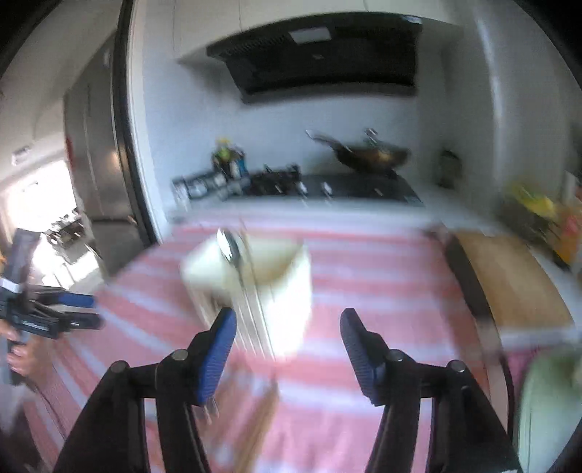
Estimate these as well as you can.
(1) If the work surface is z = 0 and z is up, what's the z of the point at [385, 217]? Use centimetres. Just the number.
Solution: 3.7
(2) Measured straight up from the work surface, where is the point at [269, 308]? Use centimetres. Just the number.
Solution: 10.0
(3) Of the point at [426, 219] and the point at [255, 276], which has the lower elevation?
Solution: point at [426, 219]
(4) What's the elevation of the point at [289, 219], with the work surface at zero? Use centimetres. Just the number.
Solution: 2.0
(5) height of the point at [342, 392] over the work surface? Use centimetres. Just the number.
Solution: 0.0
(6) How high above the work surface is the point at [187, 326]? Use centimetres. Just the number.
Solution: 0.0
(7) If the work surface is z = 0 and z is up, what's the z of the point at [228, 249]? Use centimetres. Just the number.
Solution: 10.6
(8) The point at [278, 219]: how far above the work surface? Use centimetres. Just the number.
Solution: 2.0
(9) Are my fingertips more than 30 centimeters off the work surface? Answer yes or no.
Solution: no
